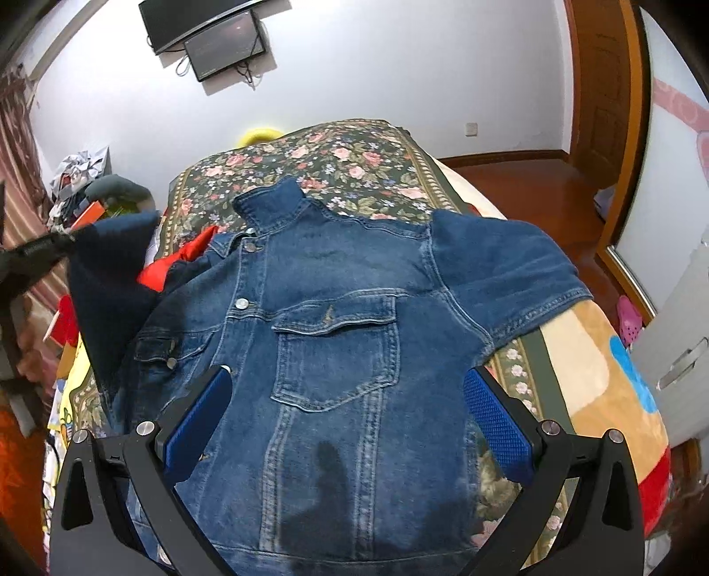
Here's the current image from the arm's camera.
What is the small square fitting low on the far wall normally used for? Plugging in electrical devices
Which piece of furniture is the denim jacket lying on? Bed
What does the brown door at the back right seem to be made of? Wood
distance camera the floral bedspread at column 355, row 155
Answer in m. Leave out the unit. 0.582
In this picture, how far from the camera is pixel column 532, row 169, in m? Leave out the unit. 1.390
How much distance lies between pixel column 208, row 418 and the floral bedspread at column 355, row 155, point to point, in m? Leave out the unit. 0.625
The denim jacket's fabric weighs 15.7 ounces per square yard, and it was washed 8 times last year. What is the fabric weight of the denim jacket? 15.7 ounces per square yard
